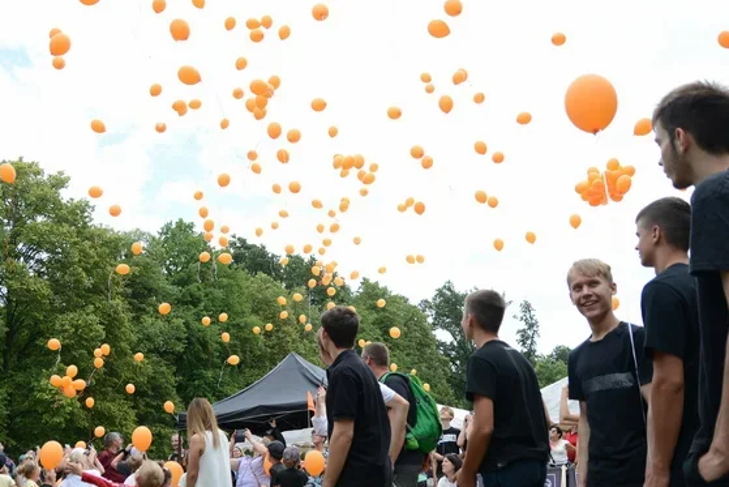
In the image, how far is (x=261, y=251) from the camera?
53462 mm

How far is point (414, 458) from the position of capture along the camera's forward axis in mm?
5544

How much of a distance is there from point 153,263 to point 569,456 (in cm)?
2550

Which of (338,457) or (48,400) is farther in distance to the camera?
(48,400)

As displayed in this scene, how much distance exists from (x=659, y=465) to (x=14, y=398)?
92.2 ft

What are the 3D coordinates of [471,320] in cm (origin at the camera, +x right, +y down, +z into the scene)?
(52, 38, 413)

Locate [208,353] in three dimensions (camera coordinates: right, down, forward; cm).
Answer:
(-697, 488, 3650)

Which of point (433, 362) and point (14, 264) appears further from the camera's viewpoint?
point (433, 362)

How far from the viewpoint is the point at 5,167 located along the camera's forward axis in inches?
333

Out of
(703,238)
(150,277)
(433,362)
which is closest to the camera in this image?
(703,238)

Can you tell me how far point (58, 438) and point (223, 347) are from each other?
34.0 ft

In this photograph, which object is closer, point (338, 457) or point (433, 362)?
point (338, 457)

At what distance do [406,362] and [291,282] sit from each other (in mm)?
10066

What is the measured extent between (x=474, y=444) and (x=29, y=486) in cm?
765

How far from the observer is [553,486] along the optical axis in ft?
34.1

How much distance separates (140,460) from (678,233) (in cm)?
812

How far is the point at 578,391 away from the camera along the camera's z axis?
3827 mm

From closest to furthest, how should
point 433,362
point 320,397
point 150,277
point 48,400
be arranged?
point 320,397, point 48,400, point 150,277, point 433,362

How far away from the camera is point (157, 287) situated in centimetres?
3442

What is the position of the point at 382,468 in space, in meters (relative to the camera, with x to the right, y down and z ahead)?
(0.08, 1.06, 3.93)

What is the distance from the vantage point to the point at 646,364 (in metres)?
3.42

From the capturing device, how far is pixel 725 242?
1.90m

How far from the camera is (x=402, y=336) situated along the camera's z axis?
5067 cm
